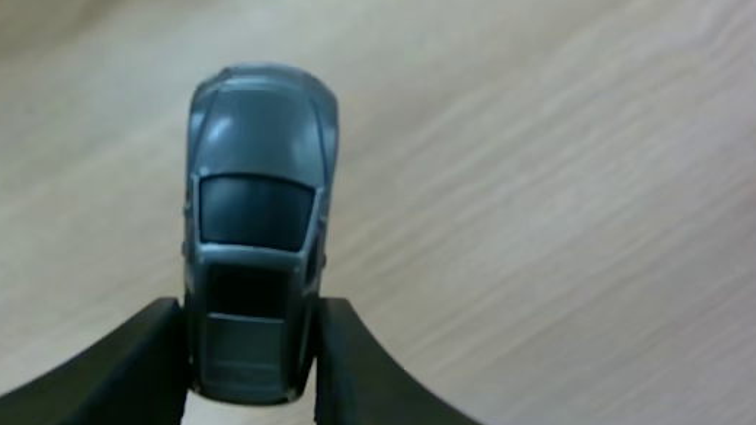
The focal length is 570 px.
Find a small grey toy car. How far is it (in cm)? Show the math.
Pixel: (256, 226)
Edges: (184, 230), (325, 237)
Span in pixels = √((325 - 184)² + (237 - 230)²) = 141 px
Actual span ≈ 2.4 cm
Distance = focal length · actual span / span in pixels = 570 · 2.4 / 141 = 9.7 cm
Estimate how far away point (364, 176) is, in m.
0.184
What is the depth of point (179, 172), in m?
0.181
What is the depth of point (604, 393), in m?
0.179
